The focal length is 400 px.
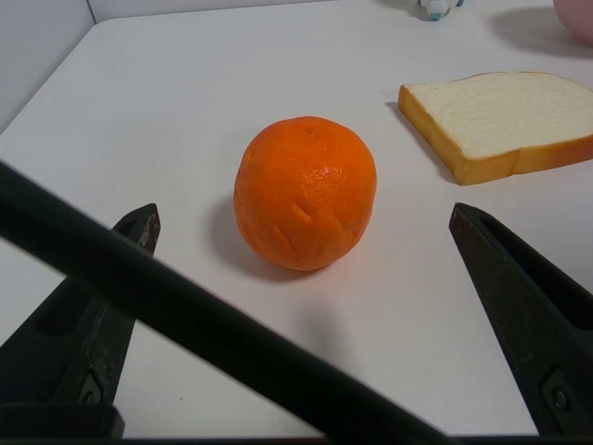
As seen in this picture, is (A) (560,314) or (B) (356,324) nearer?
(A) (560,314)

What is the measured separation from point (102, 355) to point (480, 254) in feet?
0.32

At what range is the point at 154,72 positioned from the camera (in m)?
0.41

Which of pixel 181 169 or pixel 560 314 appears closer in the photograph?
pixel 560 314

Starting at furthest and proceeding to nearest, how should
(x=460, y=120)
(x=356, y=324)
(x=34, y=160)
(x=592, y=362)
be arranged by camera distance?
1. (x=34, y=160)
2. (x=460, y=120)
3. (x=356, y=324)
4. (x=592, y=362)

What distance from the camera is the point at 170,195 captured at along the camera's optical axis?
0.27 meters

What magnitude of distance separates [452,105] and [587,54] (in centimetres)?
20.6

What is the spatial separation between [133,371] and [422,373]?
0.13 meters

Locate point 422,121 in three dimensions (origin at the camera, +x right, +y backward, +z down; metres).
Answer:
(0.094, -0.303, -0.075)

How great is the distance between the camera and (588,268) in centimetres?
21.5

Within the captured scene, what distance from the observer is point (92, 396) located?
0.239ft

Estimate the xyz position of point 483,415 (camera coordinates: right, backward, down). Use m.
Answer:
(0.076, -0.164, 0.078)

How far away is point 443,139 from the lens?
279mm

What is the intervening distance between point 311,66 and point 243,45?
0.332 ft

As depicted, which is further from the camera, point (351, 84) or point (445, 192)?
point (351, 84)

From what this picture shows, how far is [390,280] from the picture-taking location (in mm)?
213

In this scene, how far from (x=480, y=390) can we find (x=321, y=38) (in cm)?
40.6

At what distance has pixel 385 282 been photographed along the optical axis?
0.21 m

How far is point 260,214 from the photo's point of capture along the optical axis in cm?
18.1

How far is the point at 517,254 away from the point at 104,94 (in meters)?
0.40

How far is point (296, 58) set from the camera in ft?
1.39

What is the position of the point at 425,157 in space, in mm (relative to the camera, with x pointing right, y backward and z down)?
(92, -289, -46)

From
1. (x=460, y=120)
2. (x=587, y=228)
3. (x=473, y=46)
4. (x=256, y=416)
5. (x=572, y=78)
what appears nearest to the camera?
(x=256, y=416)
